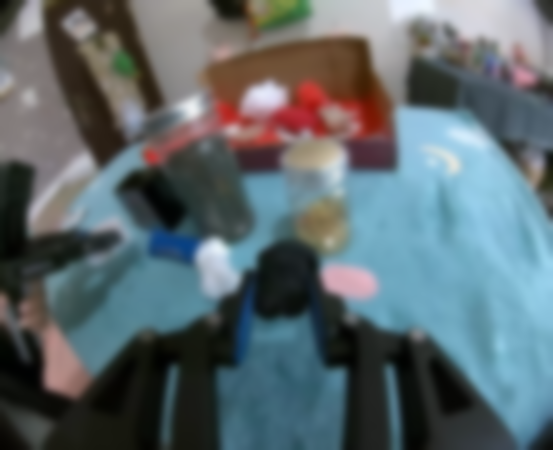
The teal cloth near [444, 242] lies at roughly 0.142 meters from the camera.
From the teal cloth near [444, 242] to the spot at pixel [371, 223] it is 0.067 meters.
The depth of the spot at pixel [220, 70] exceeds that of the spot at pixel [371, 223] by 0.221 meters.
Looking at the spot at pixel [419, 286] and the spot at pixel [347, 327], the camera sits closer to the spot at pixel [347, 327].
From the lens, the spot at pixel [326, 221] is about 0.143 meters away.
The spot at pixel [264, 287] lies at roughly 0.105 meters from the camera.
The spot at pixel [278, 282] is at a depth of 0.102 meters.
